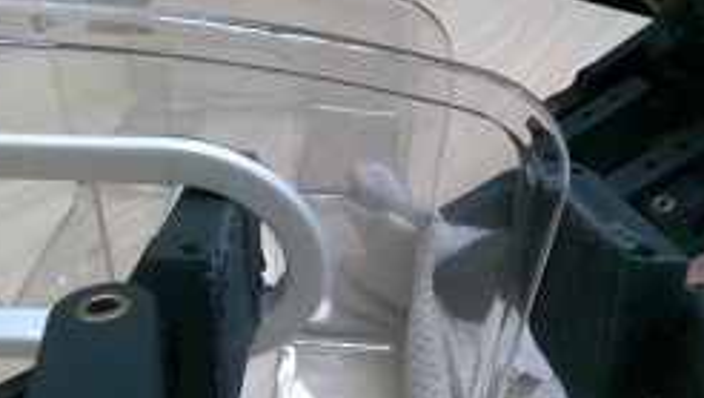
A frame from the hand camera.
[request] what is distance of the spot at (593, 95) to the camera
(Unit: cm)
[reply] 20.1 cm.
[request] distance from camera to the spot at (633, 270), in cm?
[reply] 6.9 cm.
[request] How distant is the spot at (184, 396) from the spot at (616, 359), in cm?
[reply] 5.0 cm.
[request] Distance of the spot at (187, 362) relative to the spot at (221, 193), in cm?
[reply] 2.3 cm.
[request] Let me check the distance from the spot at (593, 95) to the spot at (622, 273). (Unit: cm)
[reply] 14.6 cm.
